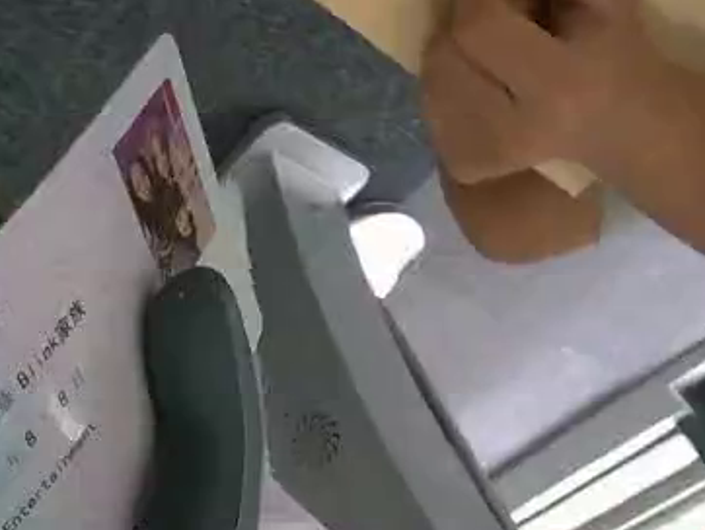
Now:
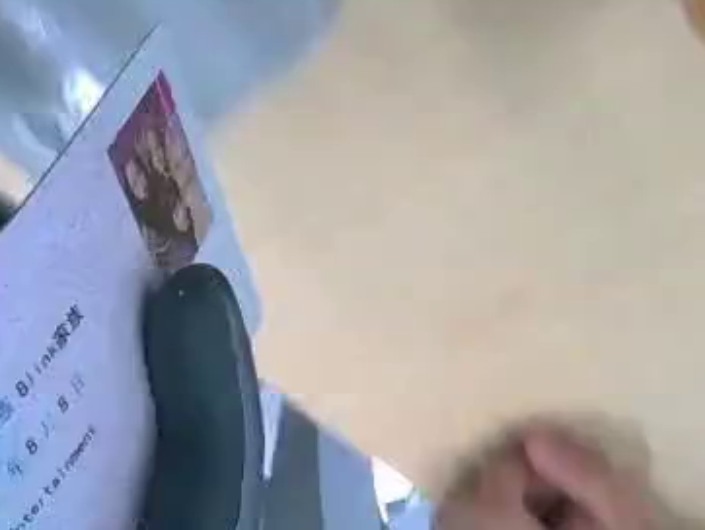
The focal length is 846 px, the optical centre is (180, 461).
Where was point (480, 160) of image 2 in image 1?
out of view
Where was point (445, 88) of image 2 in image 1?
out of view
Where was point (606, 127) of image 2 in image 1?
out of view
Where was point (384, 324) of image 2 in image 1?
out of view
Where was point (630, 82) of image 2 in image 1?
out of view
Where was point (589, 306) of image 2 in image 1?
out of view
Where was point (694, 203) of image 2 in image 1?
out of view
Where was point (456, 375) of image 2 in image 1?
out of view
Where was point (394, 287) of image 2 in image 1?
out of view
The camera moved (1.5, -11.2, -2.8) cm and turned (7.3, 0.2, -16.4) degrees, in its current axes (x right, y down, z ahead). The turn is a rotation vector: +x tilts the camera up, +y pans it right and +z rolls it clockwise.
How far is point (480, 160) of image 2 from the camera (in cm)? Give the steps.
Match in image 1: out of view, so can't triangulate
Estimated depth: about 25.9 cm
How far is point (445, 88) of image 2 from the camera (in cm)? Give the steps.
Match in image 1: out of view, so can't triangulate
Estimated depth: about 23.7 cm
